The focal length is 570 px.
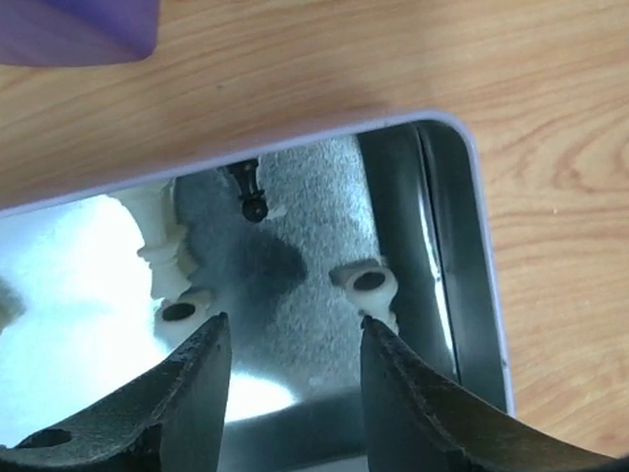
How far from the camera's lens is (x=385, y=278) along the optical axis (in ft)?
0.59

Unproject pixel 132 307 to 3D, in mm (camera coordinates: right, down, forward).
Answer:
(-58, 23, 180)

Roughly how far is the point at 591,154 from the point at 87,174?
0.16 m

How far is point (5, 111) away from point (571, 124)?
0.17 metres

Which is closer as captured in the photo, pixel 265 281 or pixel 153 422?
pixel 153 422

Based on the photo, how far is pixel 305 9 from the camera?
6.54 inches

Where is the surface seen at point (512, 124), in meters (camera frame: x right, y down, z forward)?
(0.061, -0.034, 0.178)

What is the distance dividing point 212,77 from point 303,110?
28 mm

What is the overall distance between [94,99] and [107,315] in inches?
2.63

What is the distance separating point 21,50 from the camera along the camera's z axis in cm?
14.2

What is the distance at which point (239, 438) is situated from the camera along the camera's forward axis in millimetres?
194

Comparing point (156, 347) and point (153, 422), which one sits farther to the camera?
point (156, 347)

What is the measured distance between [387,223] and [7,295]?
0.12 metres

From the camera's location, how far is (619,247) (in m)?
0.19

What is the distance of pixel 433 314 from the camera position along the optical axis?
0.19 metres

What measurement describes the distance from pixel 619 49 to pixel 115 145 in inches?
6.07

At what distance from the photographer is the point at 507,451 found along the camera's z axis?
69 millimetres

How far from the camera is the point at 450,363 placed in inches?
7.60

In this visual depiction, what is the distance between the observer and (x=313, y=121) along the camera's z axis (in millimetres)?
173

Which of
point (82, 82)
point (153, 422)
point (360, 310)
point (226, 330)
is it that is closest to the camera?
point (153, 422)

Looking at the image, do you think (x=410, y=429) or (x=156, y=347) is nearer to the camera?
(x=410, y=429)

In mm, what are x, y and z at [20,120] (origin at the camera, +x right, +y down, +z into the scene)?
(-86, -34, 166)

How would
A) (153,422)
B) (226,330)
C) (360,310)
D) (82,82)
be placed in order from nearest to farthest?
(153,422), (226,330), (82,82), (360,310)
